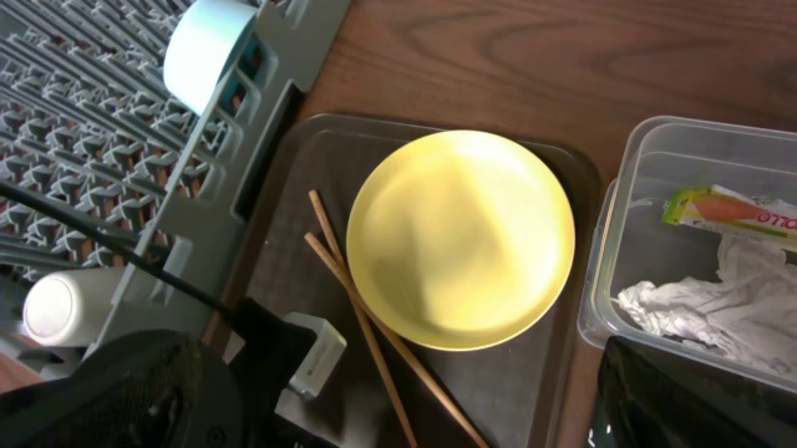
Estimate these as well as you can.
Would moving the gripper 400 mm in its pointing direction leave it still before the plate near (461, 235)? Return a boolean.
false
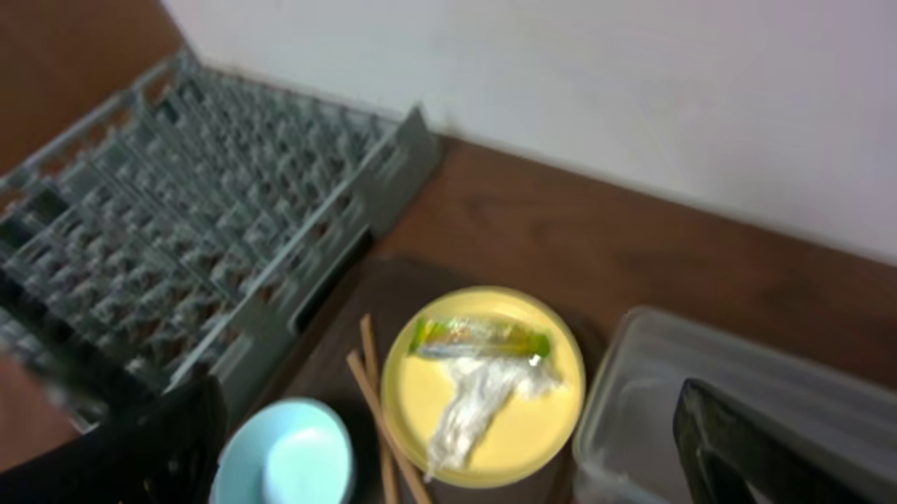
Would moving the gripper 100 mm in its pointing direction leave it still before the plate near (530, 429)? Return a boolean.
true
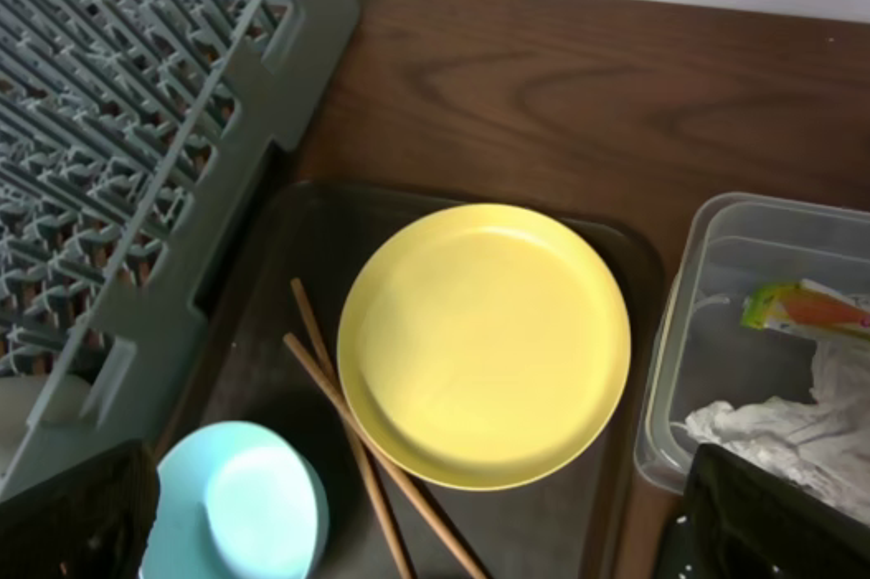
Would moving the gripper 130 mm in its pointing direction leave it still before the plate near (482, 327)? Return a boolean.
true
